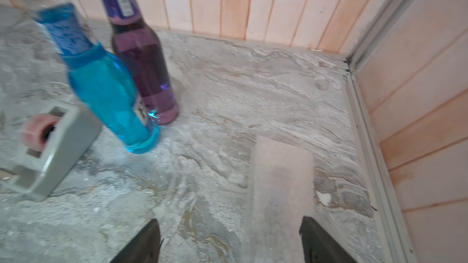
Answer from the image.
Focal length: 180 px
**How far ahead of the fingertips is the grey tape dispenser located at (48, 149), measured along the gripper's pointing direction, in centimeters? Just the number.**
13.1

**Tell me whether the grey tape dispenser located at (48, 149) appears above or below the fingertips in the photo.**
above

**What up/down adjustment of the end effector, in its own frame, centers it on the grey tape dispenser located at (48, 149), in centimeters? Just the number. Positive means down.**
4.1

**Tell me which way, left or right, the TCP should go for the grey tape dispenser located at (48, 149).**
left

